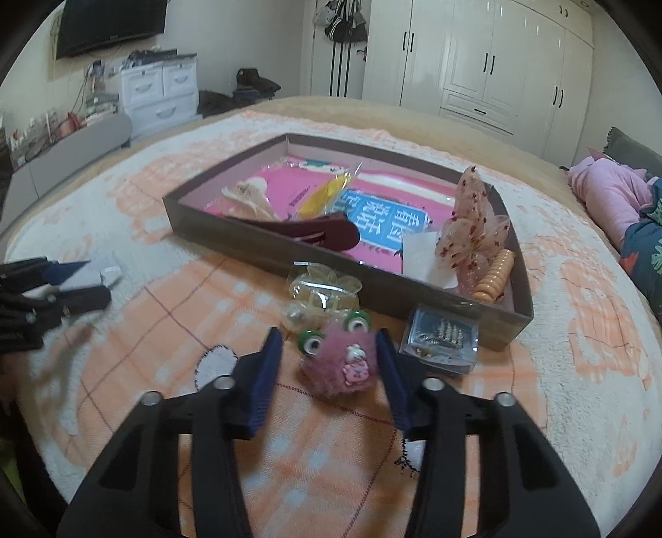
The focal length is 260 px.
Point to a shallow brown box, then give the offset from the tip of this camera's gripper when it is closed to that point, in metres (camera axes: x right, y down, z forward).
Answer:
(248, 244), offset (-0.056, -0.056, 0.040)

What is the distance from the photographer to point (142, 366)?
0.361 feet

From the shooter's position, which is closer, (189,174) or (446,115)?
(189,174)

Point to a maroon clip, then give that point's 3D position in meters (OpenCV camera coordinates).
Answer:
(322, 234), at (-0.004, -0.028, 0.184)

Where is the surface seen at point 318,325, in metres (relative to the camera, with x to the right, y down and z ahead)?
(-0.005, 0.028, 0.131)

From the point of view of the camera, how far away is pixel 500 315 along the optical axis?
0.12 m

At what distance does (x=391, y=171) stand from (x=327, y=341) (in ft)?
0.90

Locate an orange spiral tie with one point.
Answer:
(495, 277)

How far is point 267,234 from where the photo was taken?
0.15 metres

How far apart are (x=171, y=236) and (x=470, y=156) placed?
67.6 cm

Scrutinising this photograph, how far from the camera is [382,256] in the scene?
202mm

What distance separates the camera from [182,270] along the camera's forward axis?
0.559ft

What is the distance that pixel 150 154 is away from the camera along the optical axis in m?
0.37

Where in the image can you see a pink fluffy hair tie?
(339, 366)

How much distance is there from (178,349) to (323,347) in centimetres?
8.6

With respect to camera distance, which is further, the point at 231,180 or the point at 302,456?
the point at 231,180

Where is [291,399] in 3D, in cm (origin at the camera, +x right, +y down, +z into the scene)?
(-1.8, 6.3, 11.3)

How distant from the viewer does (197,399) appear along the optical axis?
0.07 metres

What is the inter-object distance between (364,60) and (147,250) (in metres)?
3.21

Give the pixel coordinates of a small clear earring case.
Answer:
[442, 339]

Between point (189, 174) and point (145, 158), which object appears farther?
point (145, 158)

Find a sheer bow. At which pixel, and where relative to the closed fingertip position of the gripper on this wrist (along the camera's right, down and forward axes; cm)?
(471,231), offset (10.2, -6.6, 3.2)

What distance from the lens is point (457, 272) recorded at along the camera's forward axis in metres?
0.16
